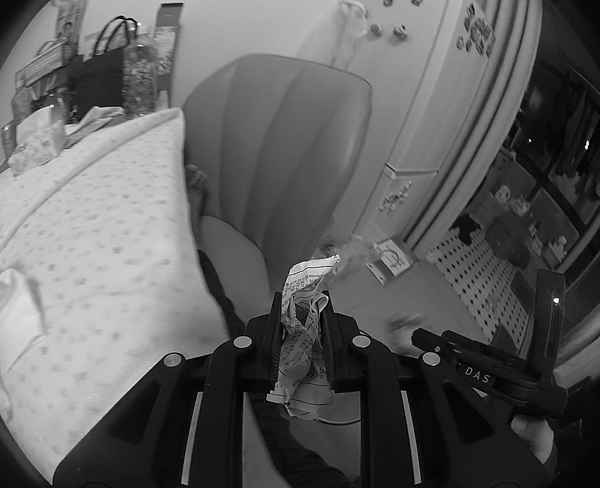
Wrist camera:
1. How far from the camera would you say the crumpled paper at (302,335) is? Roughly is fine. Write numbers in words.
ninety-four millimetres
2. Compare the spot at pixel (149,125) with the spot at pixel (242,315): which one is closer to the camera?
the spot at pixel (149,125)
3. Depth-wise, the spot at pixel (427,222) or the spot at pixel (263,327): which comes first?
the spot at pixel (263,327)
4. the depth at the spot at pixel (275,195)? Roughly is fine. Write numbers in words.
four hundred ninety-one millimetres
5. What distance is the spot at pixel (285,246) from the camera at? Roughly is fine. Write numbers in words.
four hundred sixty-nine millimetres
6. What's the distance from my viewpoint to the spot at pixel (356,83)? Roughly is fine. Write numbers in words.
three hundred forty-eight millimetres
